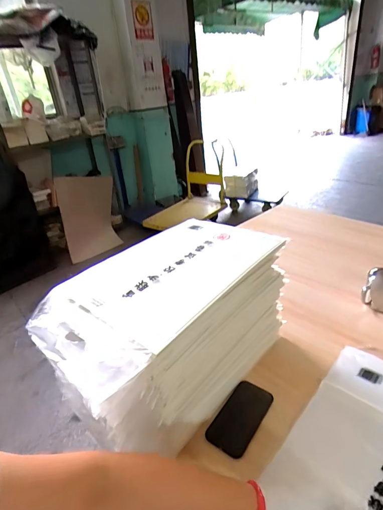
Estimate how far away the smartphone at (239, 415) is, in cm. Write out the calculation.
Edges: (258, 386), (220, 450)
True size across the line of sight ≈ 14.8 cm
Size in pixels = sqrt((258 - 220)^2 + (450 - 386)^2) = 74 px
Focal length ≈ 310 px
Distance from the camera = focal length * true size / size in pixels = 310 * 14.8 / 74 = 62.0 cm
